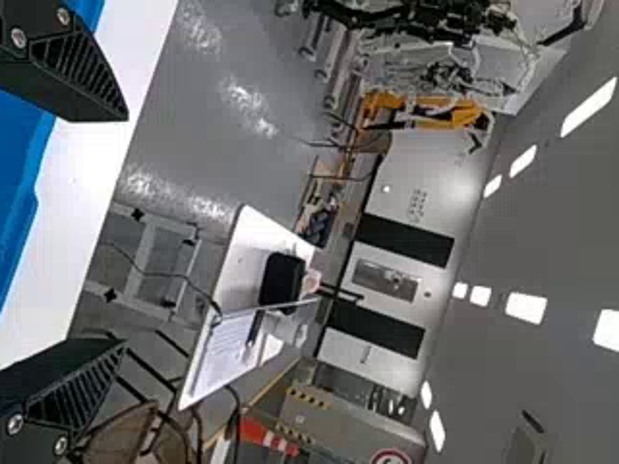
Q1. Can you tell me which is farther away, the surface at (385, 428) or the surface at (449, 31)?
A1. For the surface at (385, 428) versus the surface at (449, 31), the deeper object is the surface at (385, 428).

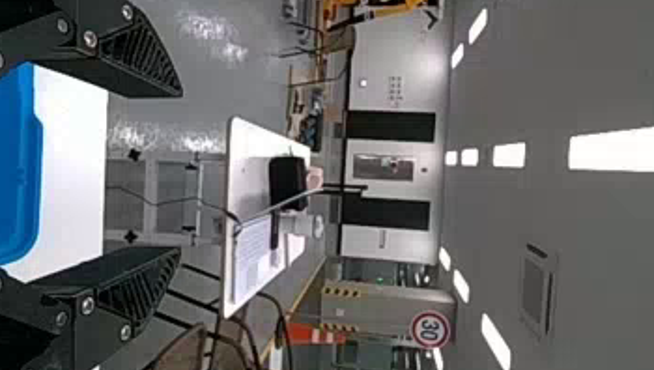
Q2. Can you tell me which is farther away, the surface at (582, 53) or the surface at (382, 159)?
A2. For the surface at (582, 53) versus the surface at (382, 159), the deeper object is the surface at (382, 159).

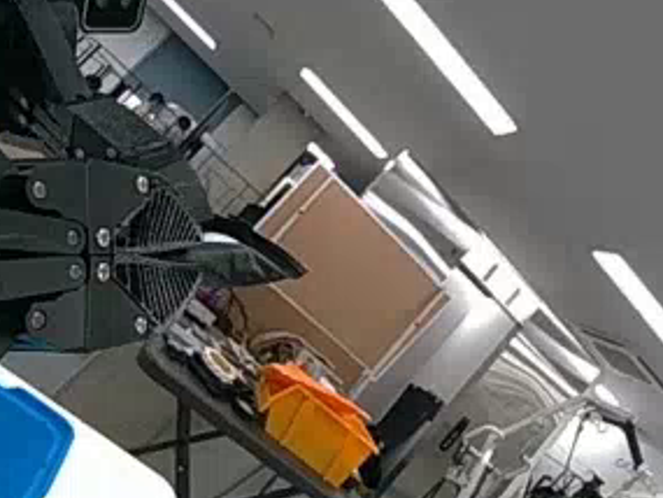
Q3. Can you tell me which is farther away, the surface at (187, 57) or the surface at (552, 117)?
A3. For the surface at (187, 57) versus the surface at (552, 117), the deeper object is the surface at (187, 57).

